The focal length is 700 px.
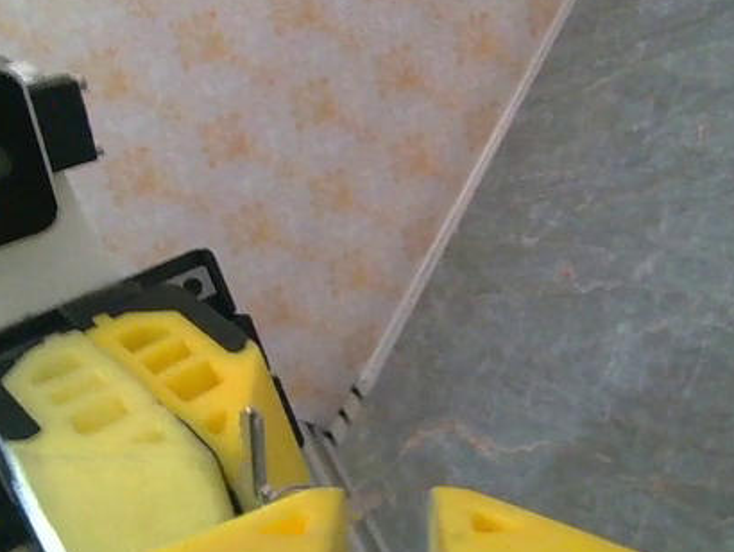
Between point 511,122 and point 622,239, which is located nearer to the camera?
point 622,239

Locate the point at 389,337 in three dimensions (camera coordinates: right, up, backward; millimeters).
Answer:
(24, -65, -740)

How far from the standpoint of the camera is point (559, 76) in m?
0.636

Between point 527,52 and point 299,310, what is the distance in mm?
379

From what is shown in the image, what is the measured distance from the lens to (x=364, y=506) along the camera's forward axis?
2.124ft

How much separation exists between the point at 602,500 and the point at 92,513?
0.380 meters

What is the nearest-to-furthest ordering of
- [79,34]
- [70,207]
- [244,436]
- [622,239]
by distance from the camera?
1. [244,436]
2. [70,207]
3. [622,239]
4. [79,34]

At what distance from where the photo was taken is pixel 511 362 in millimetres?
549

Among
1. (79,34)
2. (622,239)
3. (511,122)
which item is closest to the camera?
(622,239)

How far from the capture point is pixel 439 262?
69.0 cm

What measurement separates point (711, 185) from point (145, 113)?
485 mm

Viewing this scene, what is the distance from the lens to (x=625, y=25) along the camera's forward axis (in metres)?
0.581

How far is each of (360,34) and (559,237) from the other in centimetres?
29.9

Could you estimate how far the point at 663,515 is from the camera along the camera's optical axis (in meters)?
0.395

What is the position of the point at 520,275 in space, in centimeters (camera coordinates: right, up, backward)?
(12.7, 0.1, -57.9)

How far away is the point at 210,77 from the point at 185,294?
0.534 m

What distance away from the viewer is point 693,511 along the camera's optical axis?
1.248ft

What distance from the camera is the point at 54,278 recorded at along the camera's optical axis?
0.184 m

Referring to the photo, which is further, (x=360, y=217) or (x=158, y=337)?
(x=360, y=217)

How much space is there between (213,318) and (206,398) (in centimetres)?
3.0

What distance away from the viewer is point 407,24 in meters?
0.706

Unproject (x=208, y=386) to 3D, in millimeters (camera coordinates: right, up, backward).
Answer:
(-33, -23, -147)
